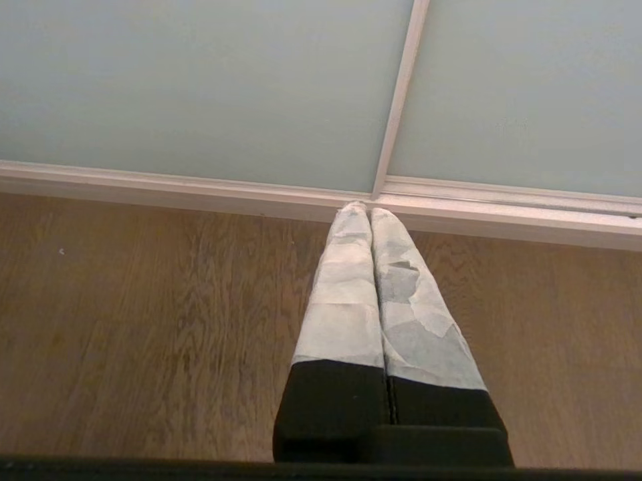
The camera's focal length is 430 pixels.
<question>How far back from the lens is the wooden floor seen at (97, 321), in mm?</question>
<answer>694 millimeters</answer>
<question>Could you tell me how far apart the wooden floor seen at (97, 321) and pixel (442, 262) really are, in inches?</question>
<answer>22.9 inches</answer>
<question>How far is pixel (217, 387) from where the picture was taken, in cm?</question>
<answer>65.4 centimeters</answer>
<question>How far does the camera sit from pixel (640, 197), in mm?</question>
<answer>690 millimeters</answer>
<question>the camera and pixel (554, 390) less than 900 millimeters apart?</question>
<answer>yes</answer>
